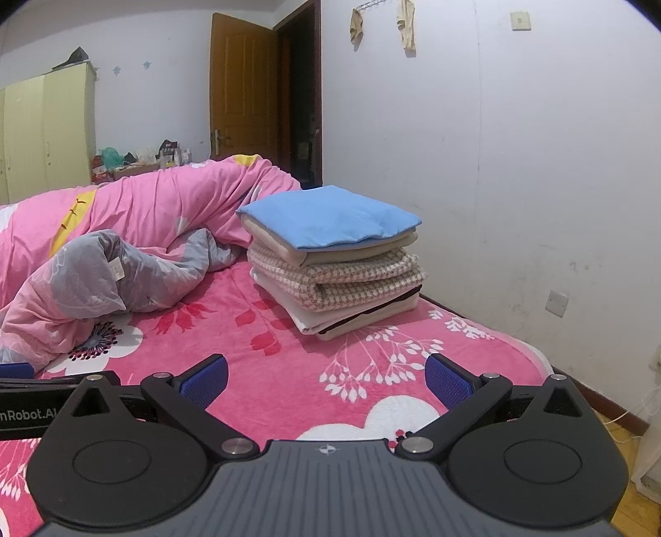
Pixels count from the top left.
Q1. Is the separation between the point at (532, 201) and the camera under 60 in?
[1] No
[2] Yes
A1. 2

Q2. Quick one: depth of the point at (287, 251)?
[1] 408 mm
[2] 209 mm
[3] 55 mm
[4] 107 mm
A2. 1

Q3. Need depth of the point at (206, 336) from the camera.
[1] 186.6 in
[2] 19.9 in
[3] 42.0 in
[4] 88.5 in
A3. 2

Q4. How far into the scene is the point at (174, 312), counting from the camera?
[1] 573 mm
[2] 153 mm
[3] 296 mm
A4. 1

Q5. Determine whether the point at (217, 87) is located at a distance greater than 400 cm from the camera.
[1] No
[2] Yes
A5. 1

